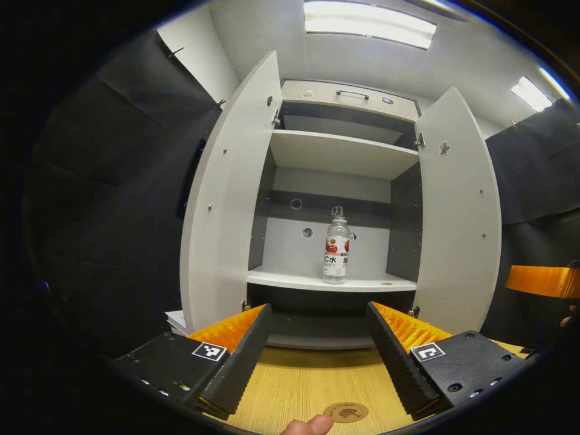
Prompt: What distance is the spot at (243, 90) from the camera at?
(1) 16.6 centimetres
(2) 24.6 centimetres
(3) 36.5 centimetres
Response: 2

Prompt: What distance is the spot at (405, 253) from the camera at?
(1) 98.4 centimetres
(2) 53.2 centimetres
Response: 2

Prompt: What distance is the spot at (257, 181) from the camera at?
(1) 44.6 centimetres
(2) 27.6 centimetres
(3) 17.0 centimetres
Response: 1

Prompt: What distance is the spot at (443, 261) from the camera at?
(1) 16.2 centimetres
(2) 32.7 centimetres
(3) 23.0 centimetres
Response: 2

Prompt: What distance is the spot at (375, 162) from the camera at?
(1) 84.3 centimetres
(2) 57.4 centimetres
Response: 2

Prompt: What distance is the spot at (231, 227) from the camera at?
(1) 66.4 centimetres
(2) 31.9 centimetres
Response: 2

